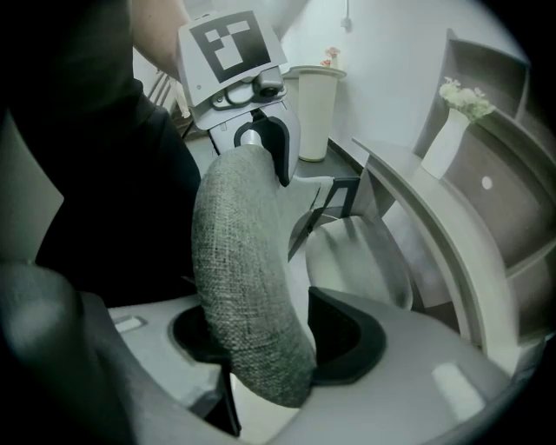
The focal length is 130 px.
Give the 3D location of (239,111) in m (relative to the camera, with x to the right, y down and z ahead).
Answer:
(-0.041, -0.114, 0.109)

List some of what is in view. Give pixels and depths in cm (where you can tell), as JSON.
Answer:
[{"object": "desk", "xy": [434, 227]}, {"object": "seat", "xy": [356, 253], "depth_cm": 40.6}, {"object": "backrest", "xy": [247, 279]}]

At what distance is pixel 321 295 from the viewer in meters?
0.07

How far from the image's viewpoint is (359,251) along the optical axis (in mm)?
411

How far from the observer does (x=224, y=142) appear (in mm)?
124

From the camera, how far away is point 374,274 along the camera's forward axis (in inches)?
14.38

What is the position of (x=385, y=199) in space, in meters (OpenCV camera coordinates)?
(0.518, -0.108, 0.530)

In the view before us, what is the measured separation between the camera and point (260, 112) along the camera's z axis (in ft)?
0.40

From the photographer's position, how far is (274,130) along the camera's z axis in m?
0.15

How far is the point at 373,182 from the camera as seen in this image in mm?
441

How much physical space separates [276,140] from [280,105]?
0.04m

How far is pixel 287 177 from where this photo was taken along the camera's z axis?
0.17m

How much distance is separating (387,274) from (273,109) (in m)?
0.55

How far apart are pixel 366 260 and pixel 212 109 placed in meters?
0.53
